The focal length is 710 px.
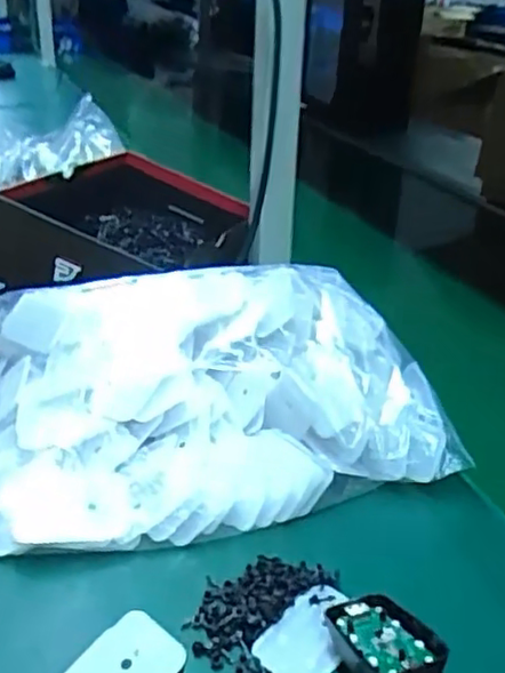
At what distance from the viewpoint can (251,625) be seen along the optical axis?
1.352 feet

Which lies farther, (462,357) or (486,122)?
(486,122)

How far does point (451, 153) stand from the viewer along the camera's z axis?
137.8cm

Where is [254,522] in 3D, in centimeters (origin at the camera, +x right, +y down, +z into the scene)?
(0.2, 12.6, 48.6)

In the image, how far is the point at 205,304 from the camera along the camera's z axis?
1.904 feet

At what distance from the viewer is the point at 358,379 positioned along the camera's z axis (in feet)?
1.740

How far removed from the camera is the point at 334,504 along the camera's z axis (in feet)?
1.680

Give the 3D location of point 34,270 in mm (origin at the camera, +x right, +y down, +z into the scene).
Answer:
(-206, -63, 696)

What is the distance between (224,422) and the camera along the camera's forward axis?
534 millimetres

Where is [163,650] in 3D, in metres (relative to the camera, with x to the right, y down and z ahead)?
(-0.043, 0.153, 0.352)

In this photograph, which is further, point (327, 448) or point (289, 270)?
point (289, 270)

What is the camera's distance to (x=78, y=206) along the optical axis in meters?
0.803

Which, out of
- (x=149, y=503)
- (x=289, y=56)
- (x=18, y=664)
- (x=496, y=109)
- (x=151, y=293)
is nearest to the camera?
(x=18, y=664)

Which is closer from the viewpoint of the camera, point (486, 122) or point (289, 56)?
point (289, 56)

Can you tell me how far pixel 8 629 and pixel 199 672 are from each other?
11.4 cm

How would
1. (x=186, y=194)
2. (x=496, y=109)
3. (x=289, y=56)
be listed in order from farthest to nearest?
(x=496, y=109)
(x=289, y=56)
(x=186, y=194)

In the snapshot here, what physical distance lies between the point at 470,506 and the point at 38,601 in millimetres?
295

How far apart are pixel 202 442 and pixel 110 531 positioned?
0.092 meters

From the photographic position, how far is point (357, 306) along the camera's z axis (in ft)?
1.933

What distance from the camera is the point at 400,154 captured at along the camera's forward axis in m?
1.426

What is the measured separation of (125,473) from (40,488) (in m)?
0.054

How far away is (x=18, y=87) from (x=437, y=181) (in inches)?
50.87
